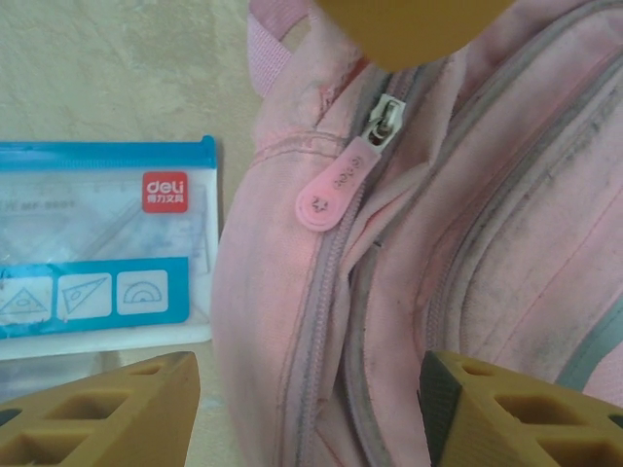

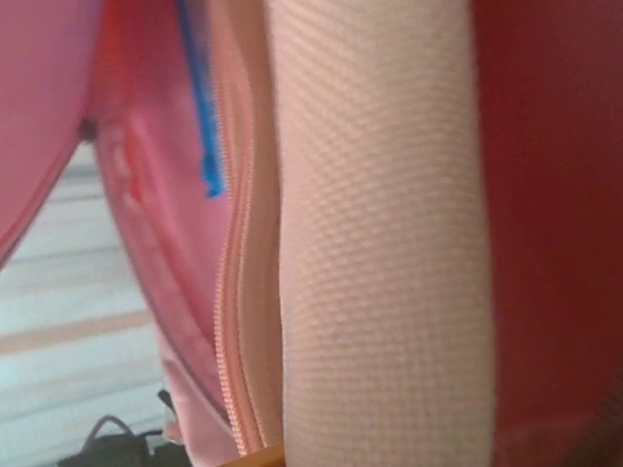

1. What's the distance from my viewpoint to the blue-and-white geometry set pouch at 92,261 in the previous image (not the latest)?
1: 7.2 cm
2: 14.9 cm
2
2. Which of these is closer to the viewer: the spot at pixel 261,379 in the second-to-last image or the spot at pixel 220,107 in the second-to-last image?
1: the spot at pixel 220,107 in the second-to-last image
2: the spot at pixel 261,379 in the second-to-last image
2
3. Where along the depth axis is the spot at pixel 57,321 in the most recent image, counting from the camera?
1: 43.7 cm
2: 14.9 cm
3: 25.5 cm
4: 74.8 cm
4
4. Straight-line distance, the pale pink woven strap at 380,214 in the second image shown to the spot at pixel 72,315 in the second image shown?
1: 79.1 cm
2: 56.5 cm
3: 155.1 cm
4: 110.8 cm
1
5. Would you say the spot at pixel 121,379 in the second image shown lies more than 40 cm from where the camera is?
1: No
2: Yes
2
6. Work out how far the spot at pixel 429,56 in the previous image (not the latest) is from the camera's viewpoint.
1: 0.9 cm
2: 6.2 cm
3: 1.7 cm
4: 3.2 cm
2
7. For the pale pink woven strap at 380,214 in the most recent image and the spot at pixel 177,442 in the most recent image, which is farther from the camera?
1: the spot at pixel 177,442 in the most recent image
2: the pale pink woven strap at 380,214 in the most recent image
1
